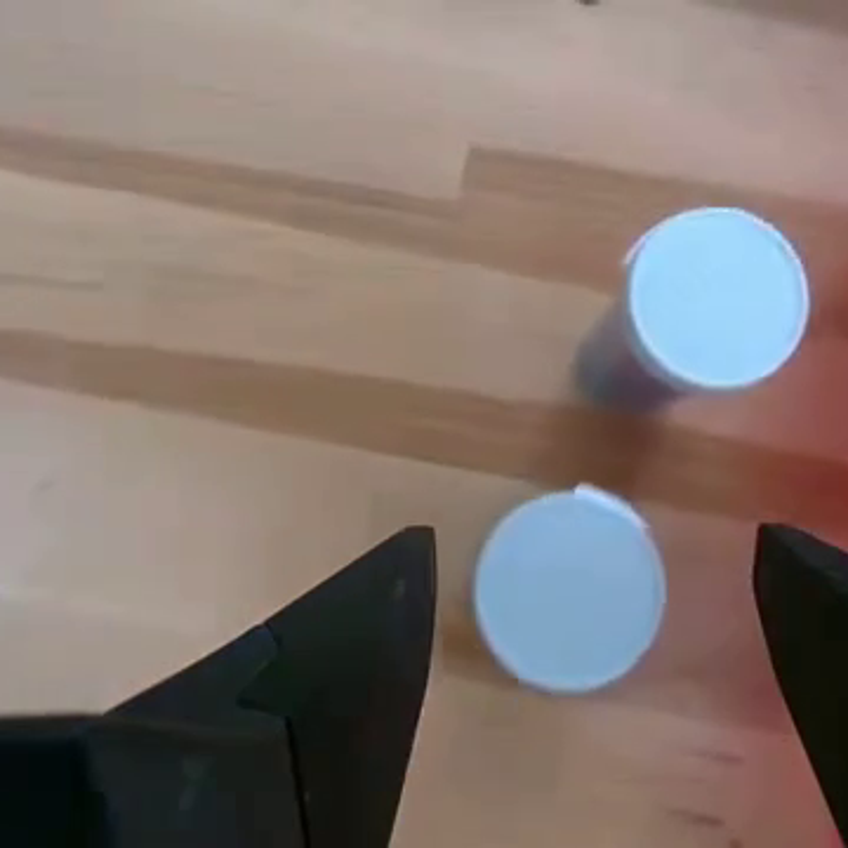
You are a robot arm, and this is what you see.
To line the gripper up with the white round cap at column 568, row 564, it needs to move 0.006 m to the left.
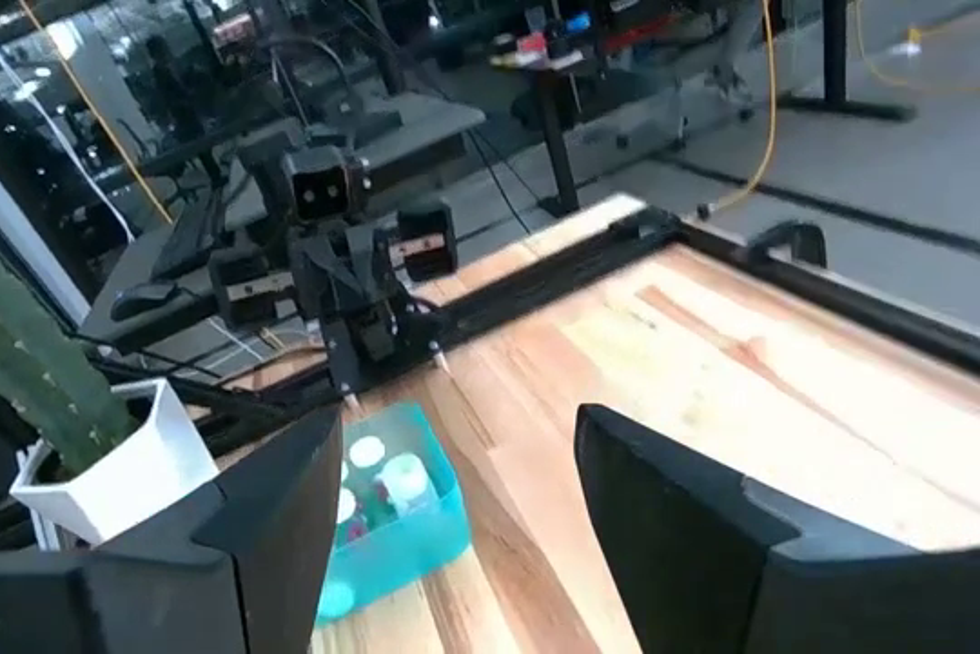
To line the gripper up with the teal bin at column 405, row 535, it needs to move 0.015 m to the left.
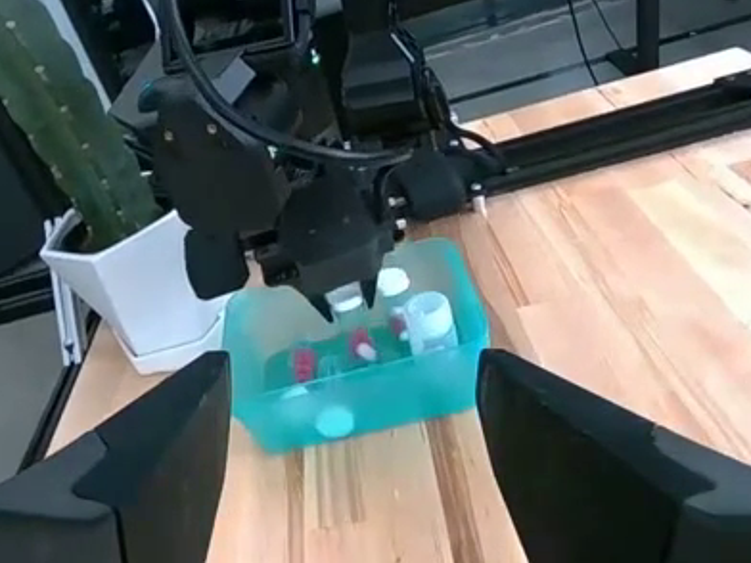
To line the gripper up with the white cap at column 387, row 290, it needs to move 0.051 m to the right.
